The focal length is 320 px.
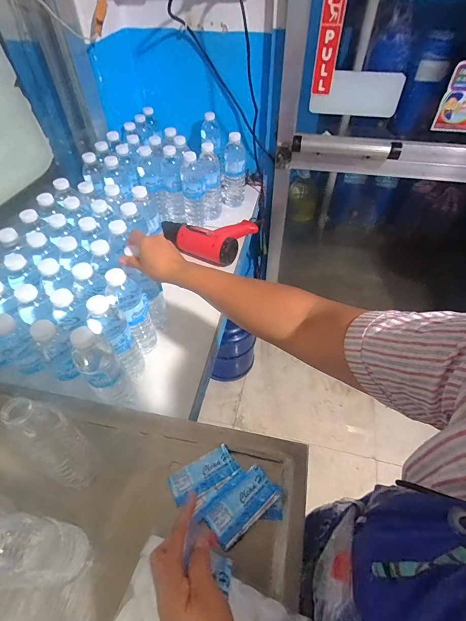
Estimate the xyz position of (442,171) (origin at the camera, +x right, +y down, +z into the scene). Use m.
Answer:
(0.600, -0.398, 0.928)

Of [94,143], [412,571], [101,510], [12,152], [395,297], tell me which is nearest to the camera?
[412,571]

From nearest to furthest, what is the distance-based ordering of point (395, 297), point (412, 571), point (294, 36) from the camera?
1. point (412, 571)
2. point (294, 36)
3. point (395, 297)

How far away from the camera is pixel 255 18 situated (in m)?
0.80

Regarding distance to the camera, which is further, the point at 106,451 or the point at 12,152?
the point at 12,152

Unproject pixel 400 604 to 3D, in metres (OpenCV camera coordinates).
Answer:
(0.114, 0.201, 0.221)

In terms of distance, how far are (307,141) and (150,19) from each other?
0.50m

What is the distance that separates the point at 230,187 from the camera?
0.96 metres

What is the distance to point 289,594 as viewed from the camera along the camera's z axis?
0.40 meters

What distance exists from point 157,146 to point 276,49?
386 millimetres

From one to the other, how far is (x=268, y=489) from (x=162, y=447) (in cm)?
17.7

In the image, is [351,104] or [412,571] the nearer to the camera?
[412,571]

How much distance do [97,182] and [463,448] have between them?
883 mm

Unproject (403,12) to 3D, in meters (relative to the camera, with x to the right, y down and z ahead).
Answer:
(0.649, -1.135, 1.236)

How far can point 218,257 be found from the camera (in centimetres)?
80.2

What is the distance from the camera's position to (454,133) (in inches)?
33.91

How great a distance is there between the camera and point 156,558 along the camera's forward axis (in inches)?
12.56

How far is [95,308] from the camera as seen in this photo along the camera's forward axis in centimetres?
49.5

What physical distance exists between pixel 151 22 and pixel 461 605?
1.15 metres

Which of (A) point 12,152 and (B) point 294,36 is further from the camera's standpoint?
(B) point 294,36

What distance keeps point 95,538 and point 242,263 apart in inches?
42.59

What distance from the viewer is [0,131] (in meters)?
0.61

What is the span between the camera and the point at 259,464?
504mm
